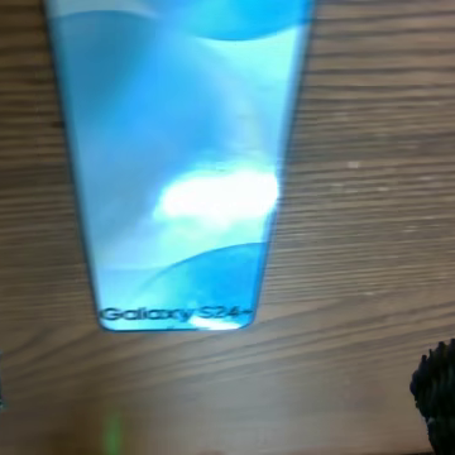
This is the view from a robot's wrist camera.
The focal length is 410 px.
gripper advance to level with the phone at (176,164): 6.9 cm
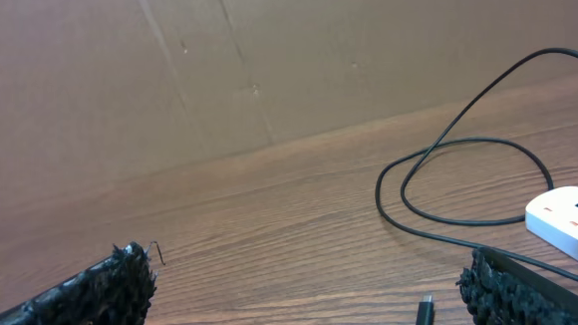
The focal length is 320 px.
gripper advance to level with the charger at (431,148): 34.5 cm
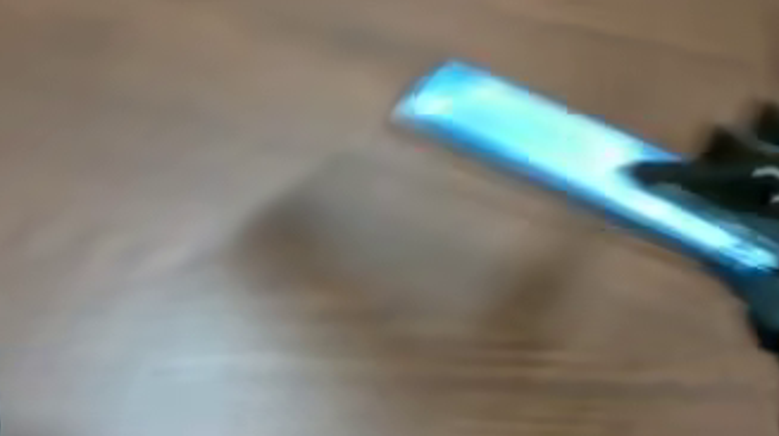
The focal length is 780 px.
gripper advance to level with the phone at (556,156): 21.4 cm
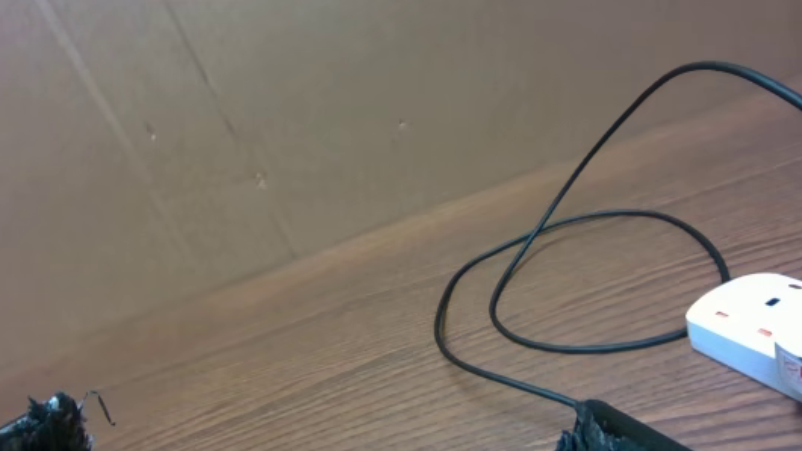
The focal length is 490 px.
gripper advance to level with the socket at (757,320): 15.2 cm
